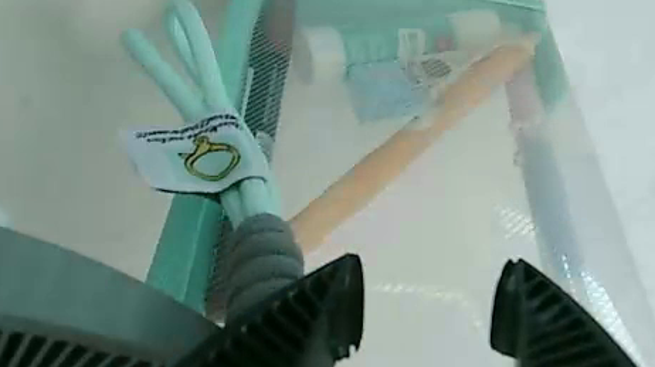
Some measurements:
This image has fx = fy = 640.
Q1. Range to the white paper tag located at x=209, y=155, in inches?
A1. around 6.0 in

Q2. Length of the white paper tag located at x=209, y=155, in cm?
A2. around 2.8 cm

